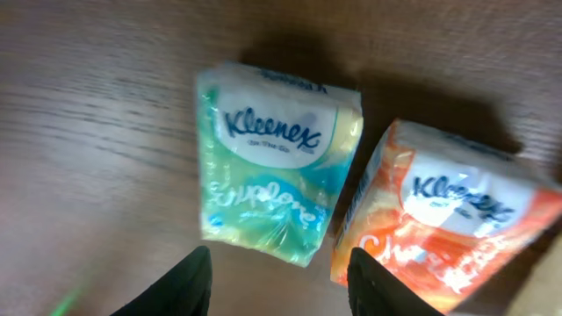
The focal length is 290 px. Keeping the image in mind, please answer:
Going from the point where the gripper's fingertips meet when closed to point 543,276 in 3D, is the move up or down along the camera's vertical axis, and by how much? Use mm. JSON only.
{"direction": "down", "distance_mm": 21}

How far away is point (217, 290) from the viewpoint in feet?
0.665

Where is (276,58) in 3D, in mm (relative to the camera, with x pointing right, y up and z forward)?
(-1, 37, 108)

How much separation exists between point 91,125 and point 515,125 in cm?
18.8

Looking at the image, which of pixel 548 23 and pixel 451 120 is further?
pixel 451 120

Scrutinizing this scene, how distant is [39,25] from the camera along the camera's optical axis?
0.400 feet

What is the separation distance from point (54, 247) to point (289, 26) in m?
0.247

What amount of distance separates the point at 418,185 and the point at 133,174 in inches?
5.60

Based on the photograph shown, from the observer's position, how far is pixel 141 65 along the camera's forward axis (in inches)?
4.79

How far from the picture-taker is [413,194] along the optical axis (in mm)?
93

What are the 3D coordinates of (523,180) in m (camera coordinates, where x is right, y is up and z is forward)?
(0.075, -0.007, 0.086)

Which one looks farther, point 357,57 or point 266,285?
point 266,285

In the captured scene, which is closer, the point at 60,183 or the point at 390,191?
the point at 390,191

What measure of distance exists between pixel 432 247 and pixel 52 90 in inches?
7.20

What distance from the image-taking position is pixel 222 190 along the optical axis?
0.102m

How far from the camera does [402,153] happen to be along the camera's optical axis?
91mm

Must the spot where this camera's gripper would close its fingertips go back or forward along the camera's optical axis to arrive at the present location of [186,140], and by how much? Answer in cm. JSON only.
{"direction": "forward", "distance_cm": 4.3}

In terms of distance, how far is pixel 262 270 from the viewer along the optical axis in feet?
0.590

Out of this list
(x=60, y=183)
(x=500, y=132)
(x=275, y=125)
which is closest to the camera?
(x=275, y=125)

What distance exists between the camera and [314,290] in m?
0.179

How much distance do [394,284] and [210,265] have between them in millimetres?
58

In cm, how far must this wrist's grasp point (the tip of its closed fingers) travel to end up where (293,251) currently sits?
2.2

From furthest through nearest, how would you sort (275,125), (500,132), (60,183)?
1. (60,183)
2. (500,132)
3. (275,125)

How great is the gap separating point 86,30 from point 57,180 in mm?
105

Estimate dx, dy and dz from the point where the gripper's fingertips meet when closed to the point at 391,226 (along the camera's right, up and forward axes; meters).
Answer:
(0.040, 0.010, 0.006)

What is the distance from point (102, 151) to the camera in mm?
154

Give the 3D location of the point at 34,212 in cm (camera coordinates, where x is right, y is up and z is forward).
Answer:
(-17.4, -4.0, 20.1)
